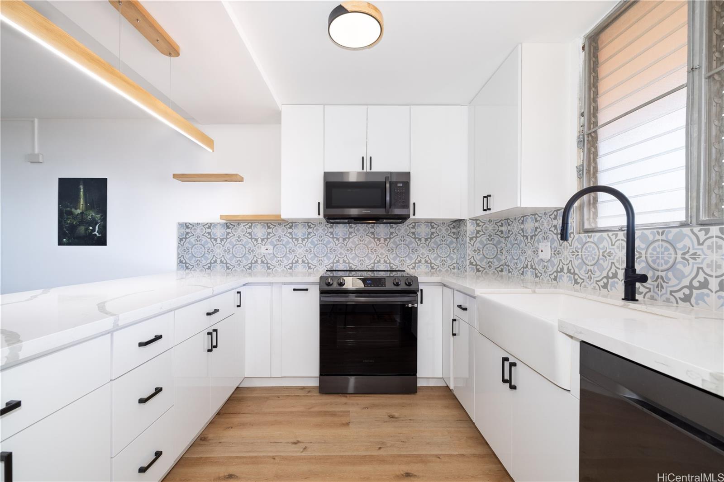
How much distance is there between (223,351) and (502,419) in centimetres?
173

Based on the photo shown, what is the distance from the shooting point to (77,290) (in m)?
1.66

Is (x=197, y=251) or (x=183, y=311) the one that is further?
(x=197, y=251)

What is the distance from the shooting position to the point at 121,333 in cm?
113

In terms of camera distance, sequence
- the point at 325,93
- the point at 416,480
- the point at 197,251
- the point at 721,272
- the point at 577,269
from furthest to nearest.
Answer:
the point at 197,251, the point at 325,93, the point at 577,269, the point at 416,480, the point at 721,272

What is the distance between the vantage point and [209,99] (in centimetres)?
243

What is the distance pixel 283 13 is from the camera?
62.1 inches

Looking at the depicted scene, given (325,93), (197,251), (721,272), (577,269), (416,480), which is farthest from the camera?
(197,251)

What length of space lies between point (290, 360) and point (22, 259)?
2816mm

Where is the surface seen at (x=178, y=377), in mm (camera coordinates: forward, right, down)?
(1513, -917, 684)

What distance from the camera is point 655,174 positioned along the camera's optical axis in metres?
1.34

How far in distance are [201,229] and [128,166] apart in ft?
3.05

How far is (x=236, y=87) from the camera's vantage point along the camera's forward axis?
7.30 ft

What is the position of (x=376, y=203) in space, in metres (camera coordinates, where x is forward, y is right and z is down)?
(2.55, 0.12, -0.32)

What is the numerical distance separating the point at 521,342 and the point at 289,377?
6.27 feet

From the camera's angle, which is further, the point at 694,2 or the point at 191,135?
the point at 191,135

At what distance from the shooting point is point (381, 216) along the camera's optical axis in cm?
260

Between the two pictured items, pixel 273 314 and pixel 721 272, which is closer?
pixel 721 272

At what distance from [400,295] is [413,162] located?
45.8 inches

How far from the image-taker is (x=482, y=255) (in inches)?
110

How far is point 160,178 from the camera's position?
2.98m

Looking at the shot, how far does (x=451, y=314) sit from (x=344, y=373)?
0.96 meters

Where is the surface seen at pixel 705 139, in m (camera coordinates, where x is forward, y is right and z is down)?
(1.15, 1.30, -0.38)
